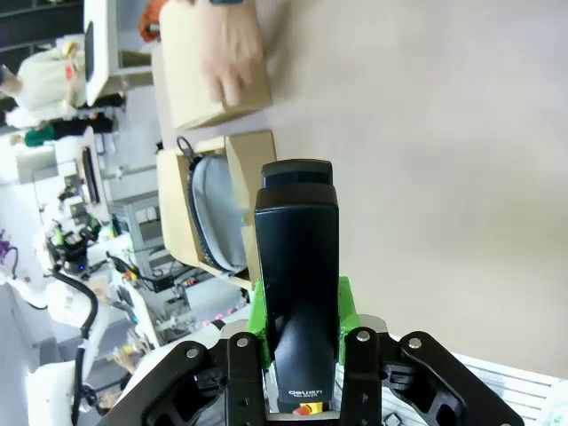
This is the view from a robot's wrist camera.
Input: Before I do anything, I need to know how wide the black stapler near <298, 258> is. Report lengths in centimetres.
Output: 2.6 centimetres
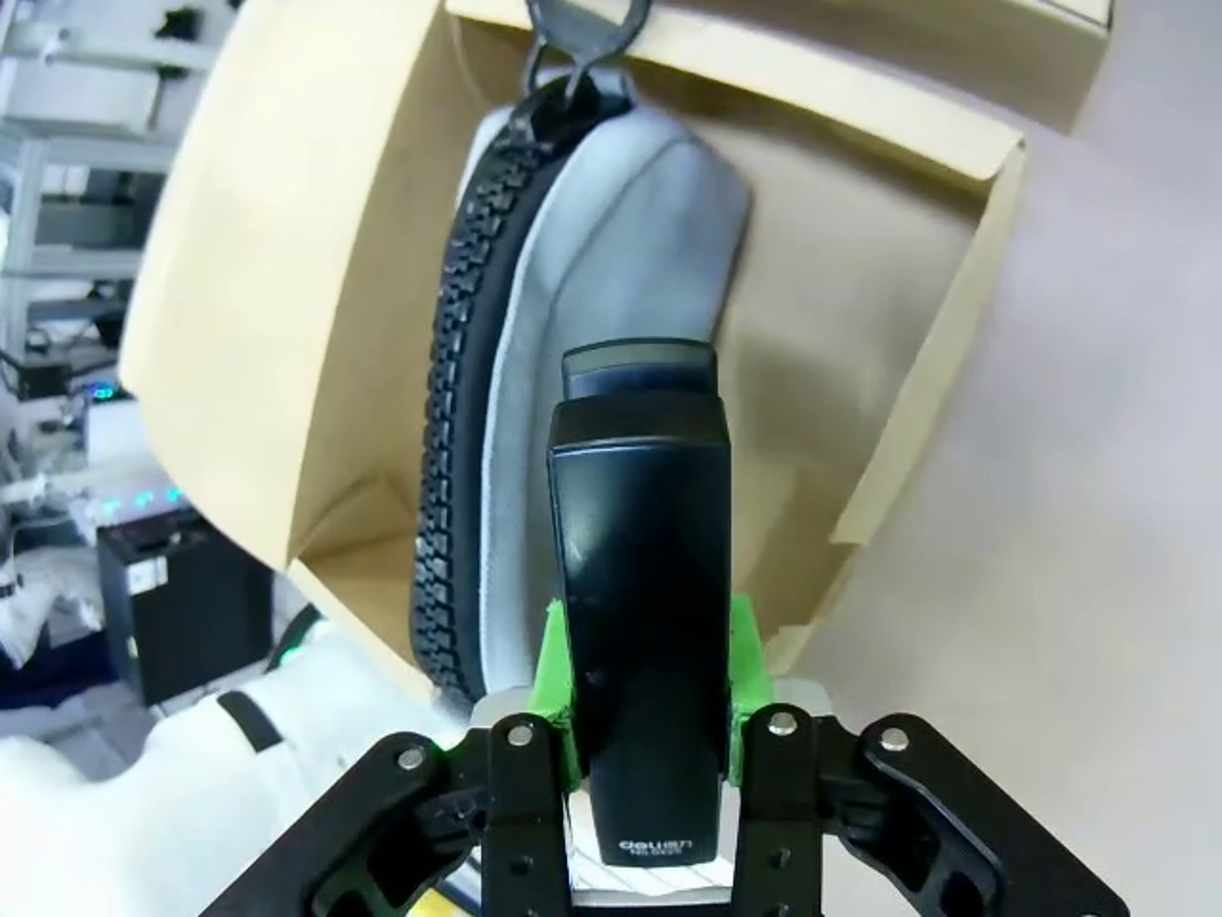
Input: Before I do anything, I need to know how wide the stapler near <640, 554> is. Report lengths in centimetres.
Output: 2.6 centimetres
